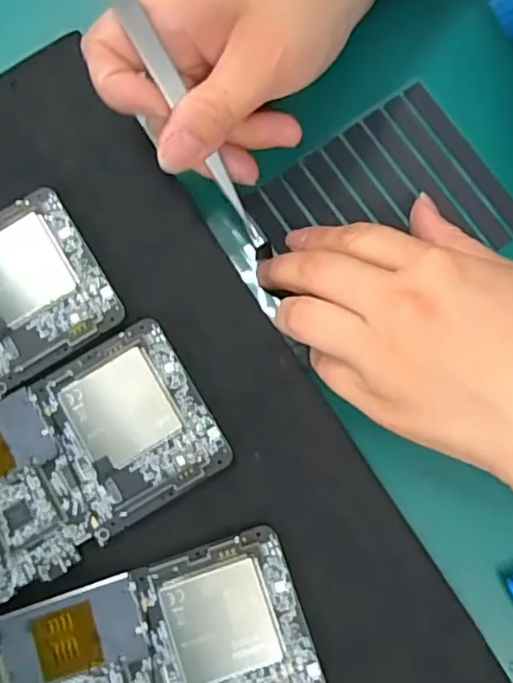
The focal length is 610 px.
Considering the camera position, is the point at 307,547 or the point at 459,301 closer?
the point at 459,301

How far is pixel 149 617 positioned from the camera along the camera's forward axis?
0.811 ft

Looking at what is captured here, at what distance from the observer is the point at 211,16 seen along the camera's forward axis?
23.1 centimetres

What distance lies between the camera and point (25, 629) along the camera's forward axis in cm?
24.2

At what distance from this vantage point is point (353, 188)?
0.988 feet

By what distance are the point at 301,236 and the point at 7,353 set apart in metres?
0.142

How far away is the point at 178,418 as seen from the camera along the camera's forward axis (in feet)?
0.843

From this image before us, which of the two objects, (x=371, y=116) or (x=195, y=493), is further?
(x=371, y=116)

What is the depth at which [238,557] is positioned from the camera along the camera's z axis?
248mm

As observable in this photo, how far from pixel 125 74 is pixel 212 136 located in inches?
1.59

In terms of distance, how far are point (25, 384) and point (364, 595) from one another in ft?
0.549

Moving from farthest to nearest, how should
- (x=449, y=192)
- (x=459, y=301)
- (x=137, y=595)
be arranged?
(x=449, y=192), (x=137, y=595), (x=459, y=301)

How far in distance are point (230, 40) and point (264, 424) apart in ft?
0.504

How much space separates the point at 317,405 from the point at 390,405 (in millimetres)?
38

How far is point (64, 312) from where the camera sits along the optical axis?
267 mm

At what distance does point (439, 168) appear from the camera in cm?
29.9

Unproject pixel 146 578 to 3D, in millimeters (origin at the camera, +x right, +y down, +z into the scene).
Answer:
(-45, 97, 250)

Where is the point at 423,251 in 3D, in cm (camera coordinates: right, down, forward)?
(6.3, -3.4, 23.1)

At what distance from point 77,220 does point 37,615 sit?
0.167m

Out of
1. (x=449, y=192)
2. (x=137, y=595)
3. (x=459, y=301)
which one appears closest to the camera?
(x=459, y=301)

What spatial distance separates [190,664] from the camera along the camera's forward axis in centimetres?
24.2

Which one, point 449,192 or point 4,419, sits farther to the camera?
point 449,192

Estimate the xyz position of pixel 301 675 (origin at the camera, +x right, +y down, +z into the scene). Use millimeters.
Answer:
(18, 133, 243)
